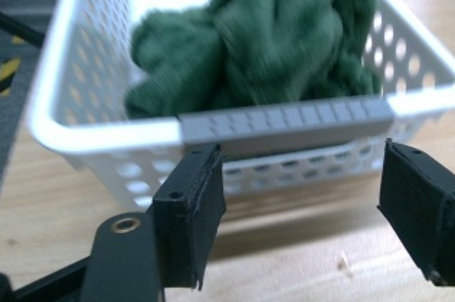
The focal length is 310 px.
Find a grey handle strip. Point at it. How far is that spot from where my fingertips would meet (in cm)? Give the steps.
Where the fingertips would meet: at (297, 169), depth ≈ 11.4 cm
Grey handle strip: at (287, 118), depth ≈ 11.4 cm
Forward = object depth - fingertip depth = 11.4 - 11.4 = 0.0 cm
Right of the fingertips ≈ -0.4 cm
Down from the fingertips ≈ -1.8 cm
Total distance = √(forward² + right² + down²) = √(0.0² + (-0.4)² + (-1.8)²) = 1.8 cm
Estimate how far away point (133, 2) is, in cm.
27.9
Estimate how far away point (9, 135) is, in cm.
88.6
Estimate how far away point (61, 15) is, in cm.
14.0
